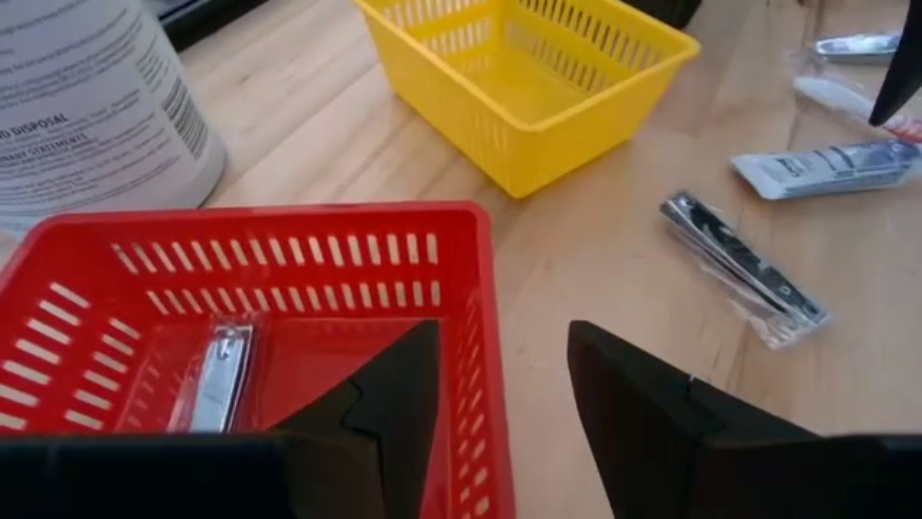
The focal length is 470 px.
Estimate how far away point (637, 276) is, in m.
0.209
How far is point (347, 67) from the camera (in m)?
0.310
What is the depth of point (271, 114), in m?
0.279
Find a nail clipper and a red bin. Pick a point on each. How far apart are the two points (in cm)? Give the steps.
Nail clipper: at (216, 382), depth ≈ 16.7 cm
Red bin: at (288, 289), depth ≈ 18.0 cm
Difference in the image plane ≈ 4.0 cm
Depth difference = 18.0 - 16.7 = 1.3 cm
Total distance = √(difference in the image plane² + depth difference²) = √(4.0² + 1.3²) = 4.2 cm
